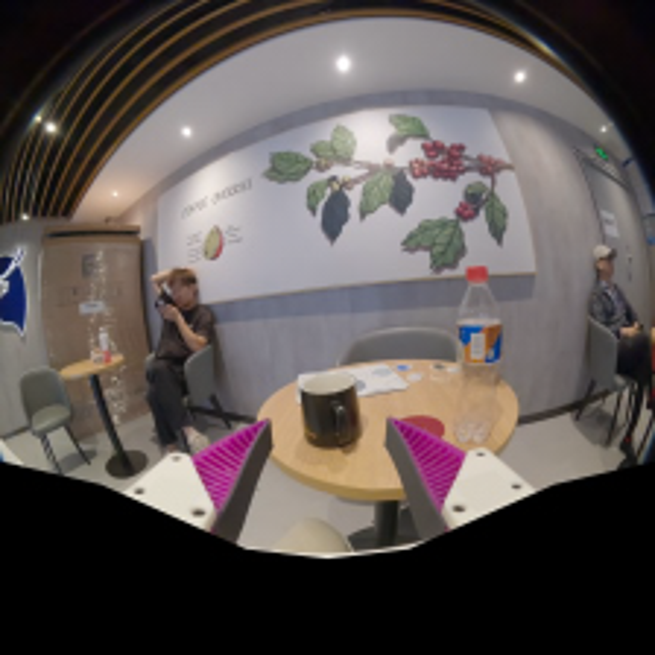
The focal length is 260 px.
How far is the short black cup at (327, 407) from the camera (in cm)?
39.0
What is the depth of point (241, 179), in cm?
159.2
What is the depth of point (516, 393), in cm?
135.2
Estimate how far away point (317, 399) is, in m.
0.363
